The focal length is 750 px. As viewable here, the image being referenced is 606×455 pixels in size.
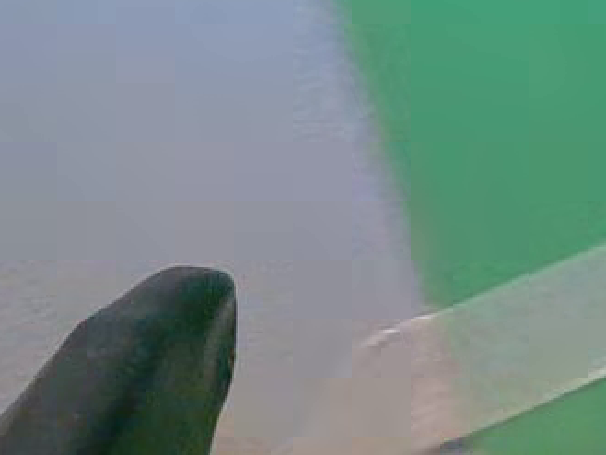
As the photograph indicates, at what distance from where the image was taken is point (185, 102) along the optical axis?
0.626ft

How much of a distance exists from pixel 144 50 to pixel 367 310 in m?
0.091

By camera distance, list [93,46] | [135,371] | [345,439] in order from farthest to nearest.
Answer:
[345,439], [93,46], [135,371]

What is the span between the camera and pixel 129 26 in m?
0.183

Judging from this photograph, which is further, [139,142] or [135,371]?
[139,142]

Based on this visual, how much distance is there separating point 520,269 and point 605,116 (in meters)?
0.050

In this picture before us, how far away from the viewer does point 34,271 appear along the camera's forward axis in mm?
204

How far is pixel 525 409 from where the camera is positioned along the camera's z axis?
0.766ft

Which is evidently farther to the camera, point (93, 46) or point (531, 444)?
point (531, 444)

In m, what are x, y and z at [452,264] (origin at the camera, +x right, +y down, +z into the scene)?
(0.043, 0.011, 0.212)

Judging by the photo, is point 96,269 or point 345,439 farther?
point 345,439

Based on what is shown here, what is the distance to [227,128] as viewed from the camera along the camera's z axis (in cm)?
19.4

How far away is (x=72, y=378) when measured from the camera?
71 millimetres

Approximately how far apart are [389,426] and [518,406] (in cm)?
4.2

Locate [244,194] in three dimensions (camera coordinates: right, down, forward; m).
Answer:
(-0.015, -0.009, 0.201)

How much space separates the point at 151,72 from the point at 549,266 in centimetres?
12.2

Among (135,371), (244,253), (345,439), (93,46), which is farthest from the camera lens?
(345,439)

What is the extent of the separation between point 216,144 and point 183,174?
11 mm

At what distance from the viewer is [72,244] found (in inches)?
7.94

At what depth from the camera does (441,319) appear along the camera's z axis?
0.716 ft

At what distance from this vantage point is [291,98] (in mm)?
192

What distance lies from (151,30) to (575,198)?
122mm

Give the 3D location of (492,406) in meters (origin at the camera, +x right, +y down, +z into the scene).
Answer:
(0.060, 0.057, 0.232)
